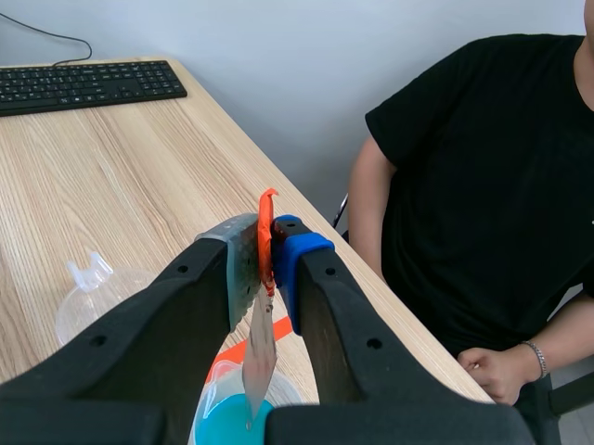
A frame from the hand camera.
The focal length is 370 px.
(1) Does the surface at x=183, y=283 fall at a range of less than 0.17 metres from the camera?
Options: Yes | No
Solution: Yes
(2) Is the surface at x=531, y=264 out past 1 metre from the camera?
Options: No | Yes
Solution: No
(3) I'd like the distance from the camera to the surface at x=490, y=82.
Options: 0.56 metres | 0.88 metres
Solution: 0.56 metres
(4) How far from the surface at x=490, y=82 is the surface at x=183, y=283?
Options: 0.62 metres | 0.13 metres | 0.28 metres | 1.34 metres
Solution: 0.62 metres
